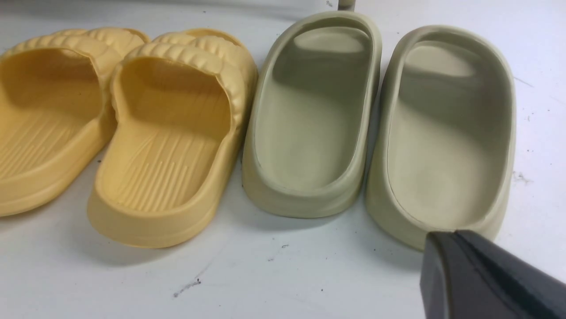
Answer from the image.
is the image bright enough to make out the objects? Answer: Yes, the scene is well lit and the objects are easy to make out.
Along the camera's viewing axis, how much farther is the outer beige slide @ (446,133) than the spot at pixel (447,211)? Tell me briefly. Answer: By about 2.0 inches.
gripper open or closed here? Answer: Can't tell, since only one dark part of it shows at the edge of the frame.
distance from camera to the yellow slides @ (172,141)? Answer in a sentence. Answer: The depth is 12.1 inches.
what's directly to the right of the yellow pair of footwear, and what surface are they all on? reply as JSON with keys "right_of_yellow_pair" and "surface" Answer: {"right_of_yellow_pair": "grey-green pair of footwear", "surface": "white surface"}
